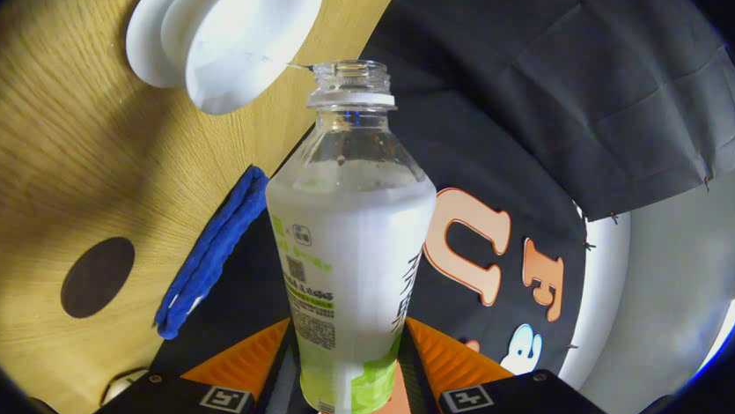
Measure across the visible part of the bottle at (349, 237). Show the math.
True span ≈ 5.1 cm
Edges: (271, 219), (420, 254)
Apparent span = √((420 - 271)² + (254 - 219)²) = 153 px
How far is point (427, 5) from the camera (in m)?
0.669
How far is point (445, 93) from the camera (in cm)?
82.4
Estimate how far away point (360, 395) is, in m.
0.109
